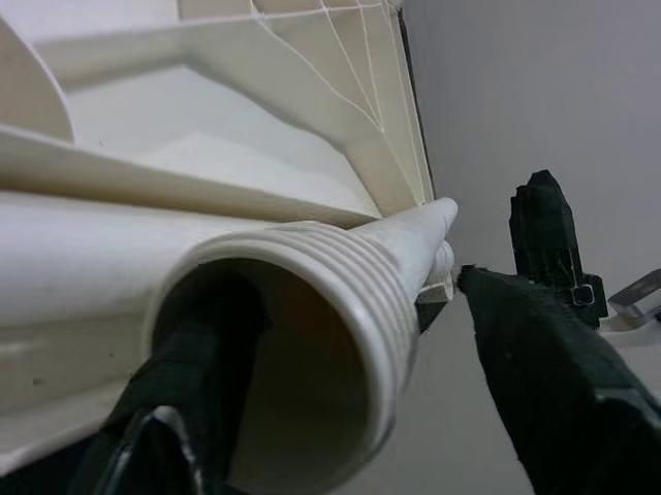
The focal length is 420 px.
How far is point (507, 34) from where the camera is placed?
695 millimetres

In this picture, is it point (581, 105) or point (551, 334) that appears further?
point (581, 105)

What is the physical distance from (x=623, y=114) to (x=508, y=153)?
0.170 m

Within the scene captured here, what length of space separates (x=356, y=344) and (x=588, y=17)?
0.799 meters

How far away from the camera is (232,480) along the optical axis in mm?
71

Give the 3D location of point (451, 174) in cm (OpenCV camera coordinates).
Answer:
(21.0, -13.0, 75.4)

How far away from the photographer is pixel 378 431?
66mm

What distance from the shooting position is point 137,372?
0.064 meters

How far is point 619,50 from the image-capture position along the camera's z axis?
63.9 cm

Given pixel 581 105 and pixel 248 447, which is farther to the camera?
pixel 581 105

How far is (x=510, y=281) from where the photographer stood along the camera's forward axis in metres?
0.086

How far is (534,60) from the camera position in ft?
2.247

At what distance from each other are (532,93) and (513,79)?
3.8 centimetres

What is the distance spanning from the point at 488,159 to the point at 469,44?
199 millimetres

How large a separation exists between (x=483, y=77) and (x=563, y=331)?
2.459 feet

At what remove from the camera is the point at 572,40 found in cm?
66.2

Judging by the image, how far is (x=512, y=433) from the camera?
73mm

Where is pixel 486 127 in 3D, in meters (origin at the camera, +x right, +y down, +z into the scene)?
(0.262, -0.207, 0.724)

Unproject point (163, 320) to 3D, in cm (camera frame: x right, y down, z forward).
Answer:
(-3.0, 1.3, 7.4)

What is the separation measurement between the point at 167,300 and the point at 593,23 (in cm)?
80.2
